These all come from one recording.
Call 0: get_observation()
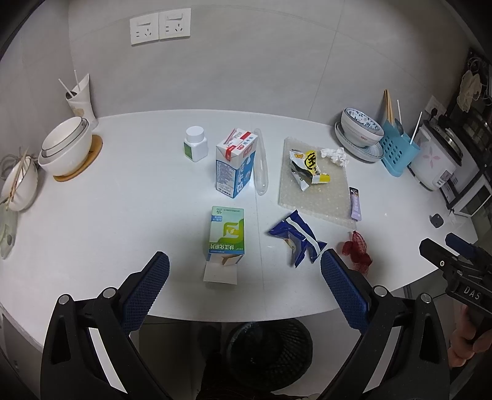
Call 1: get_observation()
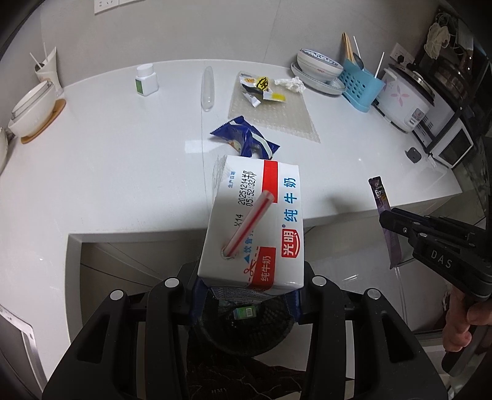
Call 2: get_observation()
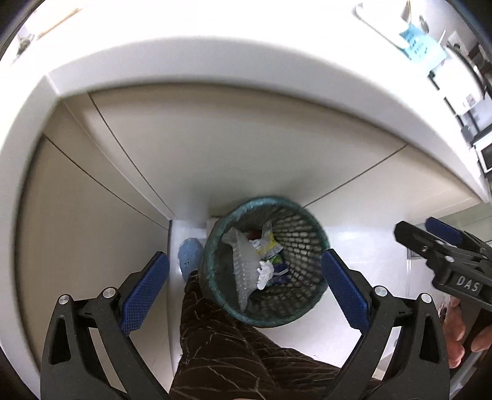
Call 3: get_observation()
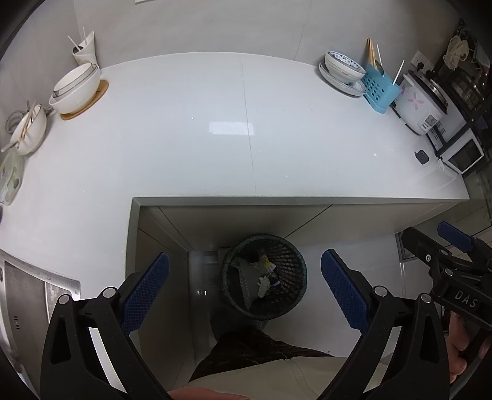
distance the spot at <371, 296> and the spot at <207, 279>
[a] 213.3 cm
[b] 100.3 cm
[b]
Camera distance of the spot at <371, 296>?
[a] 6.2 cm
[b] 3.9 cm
[a]
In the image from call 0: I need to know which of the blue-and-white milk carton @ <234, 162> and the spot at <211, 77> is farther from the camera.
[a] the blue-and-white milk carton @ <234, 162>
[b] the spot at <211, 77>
[b]
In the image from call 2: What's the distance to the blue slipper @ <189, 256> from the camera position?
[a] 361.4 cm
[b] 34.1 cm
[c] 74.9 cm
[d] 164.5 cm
[c]
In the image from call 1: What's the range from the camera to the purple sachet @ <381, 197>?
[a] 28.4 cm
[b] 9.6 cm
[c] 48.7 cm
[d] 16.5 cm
[d]
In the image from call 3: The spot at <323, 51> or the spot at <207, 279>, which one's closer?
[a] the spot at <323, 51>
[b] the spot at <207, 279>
[a]
